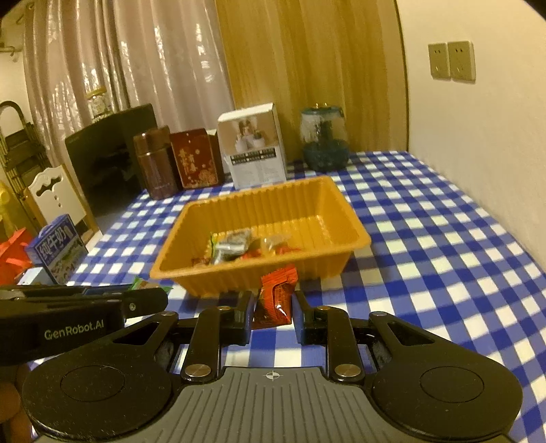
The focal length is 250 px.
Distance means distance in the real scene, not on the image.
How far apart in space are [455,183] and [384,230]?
0.290 m

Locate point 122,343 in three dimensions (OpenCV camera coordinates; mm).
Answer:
(-45, 33, 62)

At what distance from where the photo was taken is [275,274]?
0.513 feet

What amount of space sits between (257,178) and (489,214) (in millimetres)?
542

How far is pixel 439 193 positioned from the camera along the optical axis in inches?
18.32

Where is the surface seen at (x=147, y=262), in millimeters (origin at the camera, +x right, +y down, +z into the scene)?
(-228, 50, 428)

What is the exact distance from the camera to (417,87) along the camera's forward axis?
21.25 inches

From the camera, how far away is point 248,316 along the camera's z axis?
102 millimetres

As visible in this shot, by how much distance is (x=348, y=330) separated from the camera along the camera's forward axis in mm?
77

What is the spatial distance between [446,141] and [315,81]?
1.243ft

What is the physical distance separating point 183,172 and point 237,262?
0.462 m

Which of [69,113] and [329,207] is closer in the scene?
[329,207]

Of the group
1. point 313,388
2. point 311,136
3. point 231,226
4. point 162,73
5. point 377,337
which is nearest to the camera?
point 313,388

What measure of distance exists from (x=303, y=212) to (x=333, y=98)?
0.397 meters

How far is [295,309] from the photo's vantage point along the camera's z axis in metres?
0.111

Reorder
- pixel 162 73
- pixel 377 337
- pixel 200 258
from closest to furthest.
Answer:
pixel 377 337 → pixel 200 258 → pixel 162 73

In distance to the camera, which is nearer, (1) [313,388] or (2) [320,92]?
(1) [313,388]

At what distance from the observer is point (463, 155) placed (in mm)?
428

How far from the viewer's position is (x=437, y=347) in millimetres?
59

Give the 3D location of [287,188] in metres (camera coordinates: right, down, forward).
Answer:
(0.027, -0.082, 0.446)

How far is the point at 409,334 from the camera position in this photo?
0.240ft

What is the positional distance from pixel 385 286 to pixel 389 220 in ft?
0.530

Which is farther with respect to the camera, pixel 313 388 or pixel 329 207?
pixel 329 207
